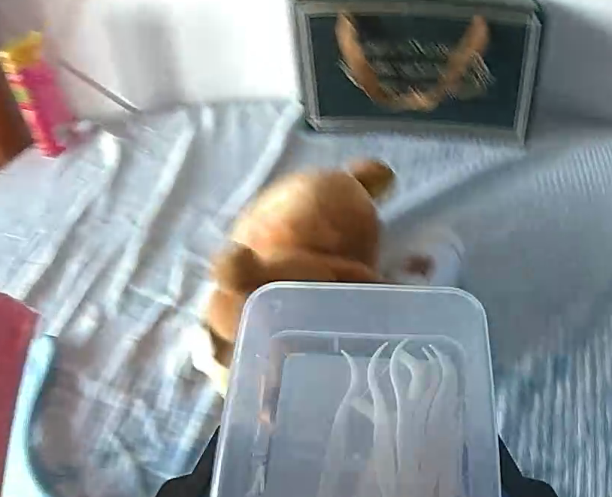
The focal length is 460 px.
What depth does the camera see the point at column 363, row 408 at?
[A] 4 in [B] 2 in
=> A
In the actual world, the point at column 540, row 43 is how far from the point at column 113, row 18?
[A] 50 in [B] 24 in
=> B
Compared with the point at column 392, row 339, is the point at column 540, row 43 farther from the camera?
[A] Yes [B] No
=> A
